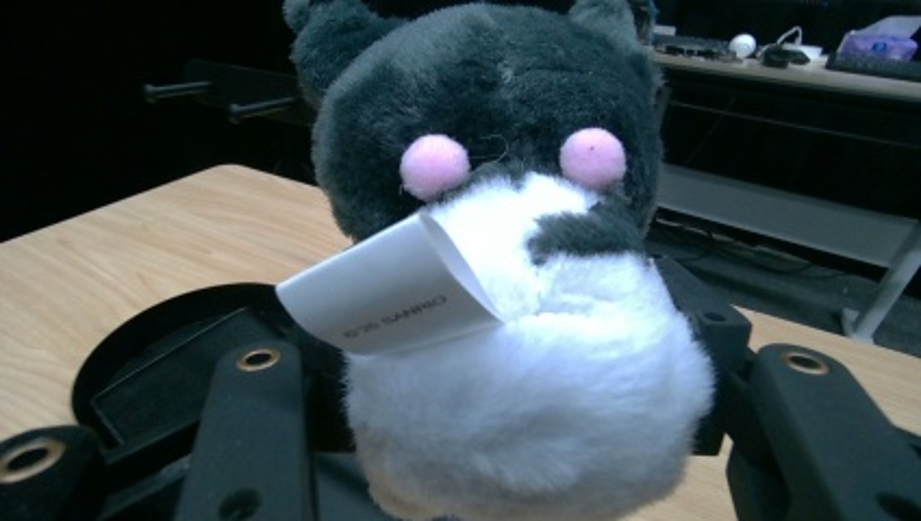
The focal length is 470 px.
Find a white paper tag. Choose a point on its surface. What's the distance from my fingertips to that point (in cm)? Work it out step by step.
Where the fingertips would meet: pixel (496, 296), depth ≈ 11.2 cm
White paper tag: pixel (381, 291), depth ≈ 6.1 cm
Forward = object depth - fingertip depth = 6.1 - 11.2 = -5.1 cm
Right of the fingertips ≈ -1.9 cm
Down from the fingertips ≈ -0.4 cm
Straight-line distance = sqrt(forward^2 + right^2 + down^2) = sqrt((-5.1)^2 + (-1.9)^2 + (-0.4)^2) = 5.5 cm
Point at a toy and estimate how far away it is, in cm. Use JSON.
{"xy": [511, 270], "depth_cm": 6.3}
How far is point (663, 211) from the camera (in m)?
1.865
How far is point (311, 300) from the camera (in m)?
0.065
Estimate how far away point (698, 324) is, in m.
0.076
